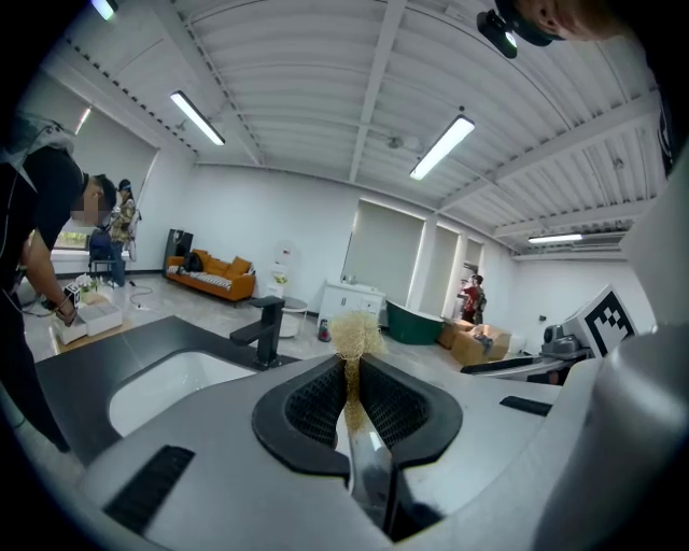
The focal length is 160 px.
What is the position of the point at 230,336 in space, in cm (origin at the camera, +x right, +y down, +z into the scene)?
(-23.1, 12.1, 26.4)

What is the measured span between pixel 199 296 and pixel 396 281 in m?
3.732

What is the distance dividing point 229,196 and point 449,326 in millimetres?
5112

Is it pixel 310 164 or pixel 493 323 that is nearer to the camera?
pixel 310 164

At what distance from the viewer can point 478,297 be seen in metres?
2.959

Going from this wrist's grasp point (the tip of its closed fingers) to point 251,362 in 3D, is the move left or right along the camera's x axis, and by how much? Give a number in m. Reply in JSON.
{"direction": "left", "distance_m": 0.268}

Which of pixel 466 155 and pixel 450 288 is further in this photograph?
pixel 450 288

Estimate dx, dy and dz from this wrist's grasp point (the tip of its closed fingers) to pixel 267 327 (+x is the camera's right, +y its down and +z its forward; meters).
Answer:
(-0.200, 0.072, 0.237)

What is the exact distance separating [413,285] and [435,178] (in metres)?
2.136

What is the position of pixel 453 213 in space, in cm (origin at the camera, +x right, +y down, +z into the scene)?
(224.1, -131.5, 307.9)

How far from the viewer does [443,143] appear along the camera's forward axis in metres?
1.283

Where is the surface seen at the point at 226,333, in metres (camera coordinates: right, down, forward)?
(-1.443, 0.690, 1.581)

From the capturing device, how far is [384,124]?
156.9 centimetres

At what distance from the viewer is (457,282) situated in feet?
11.113

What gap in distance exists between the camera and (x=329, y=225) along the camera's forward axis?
3084mm

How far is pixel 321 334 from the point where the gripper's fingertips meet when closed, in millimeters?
2218

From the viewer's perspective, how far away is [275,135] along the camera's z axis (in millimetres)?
2010

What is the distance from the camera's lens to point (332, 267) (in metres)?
3.112

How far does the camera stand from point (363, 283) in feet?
10.690

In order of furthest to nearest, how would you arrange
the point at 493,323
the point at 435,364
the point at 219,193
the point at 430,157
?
the point at 493,323
the point at 219,193
the point at 435,364
the point at 430,157

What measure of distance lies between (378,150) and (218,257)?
3.540m

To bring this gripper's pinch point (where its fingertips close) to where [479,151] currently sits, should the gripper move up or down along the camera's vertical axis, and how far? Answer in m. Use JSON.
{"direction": "up", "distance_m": 1.618}

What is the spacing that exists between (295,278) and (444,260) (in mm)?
3246

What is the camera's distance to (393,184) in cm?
294.1

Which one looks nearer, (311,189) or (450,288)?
(311,189)

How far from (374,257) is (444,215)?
6.379ft

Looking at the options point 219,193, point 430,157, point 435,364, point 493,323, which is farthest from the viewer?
point 493,323
